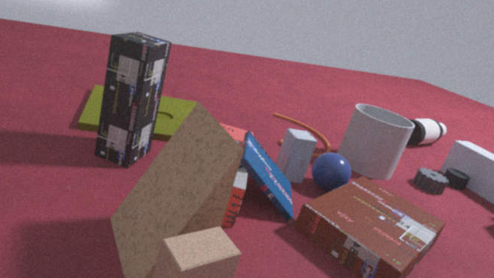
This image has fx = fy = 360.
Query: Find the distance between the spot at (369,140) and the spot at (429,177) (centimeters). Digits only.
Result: 9.8
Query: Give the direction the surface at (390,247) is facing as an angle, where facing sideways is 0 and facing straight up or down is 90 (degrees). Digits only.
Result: 90
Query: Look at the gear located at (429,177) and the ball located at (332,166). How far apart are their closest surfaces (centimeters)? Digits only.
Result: 13.9
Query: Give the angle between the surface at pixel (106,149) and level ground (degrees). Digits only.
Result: 90
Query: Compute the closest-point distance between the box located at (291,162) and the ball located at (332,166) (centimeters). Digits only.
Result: 0.7
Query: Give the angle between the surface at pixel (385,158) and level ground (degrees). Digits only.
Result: 90
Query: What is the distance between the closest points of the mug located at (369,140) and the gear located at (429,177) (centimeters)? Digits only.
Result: 2.9
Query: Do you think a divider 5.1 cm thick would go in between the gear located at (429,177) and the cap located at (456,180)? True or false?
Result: false
